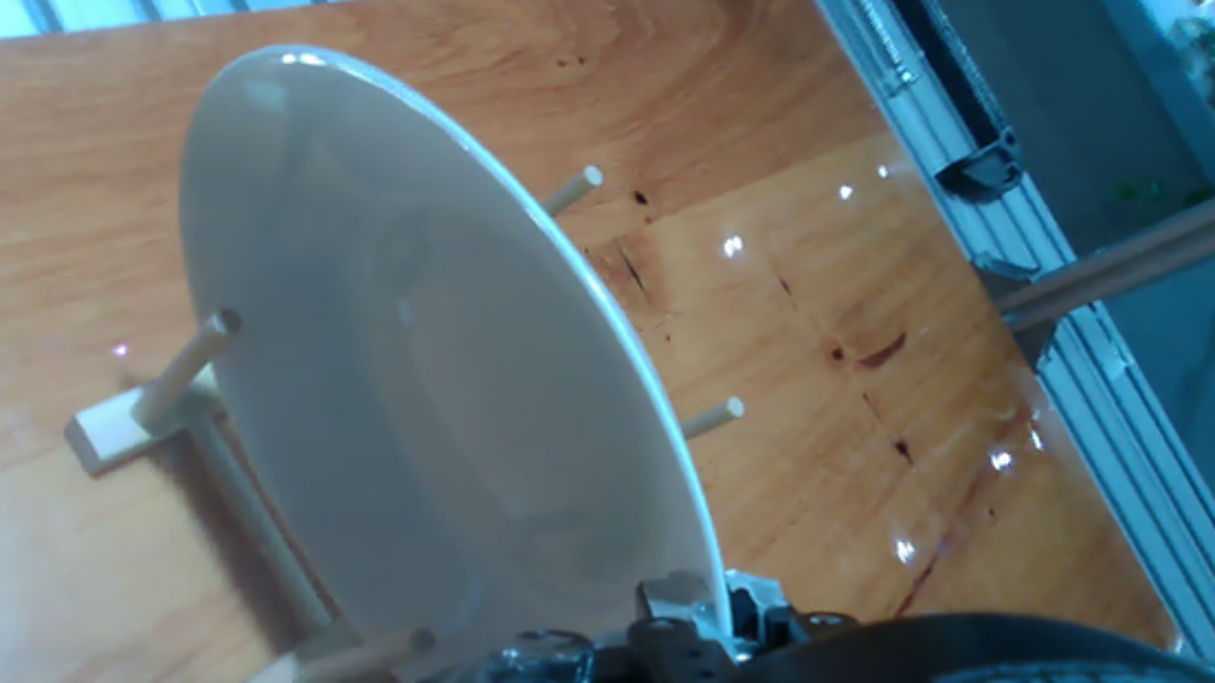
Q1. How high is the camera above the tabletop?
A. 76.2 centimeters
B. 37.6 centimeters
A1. B

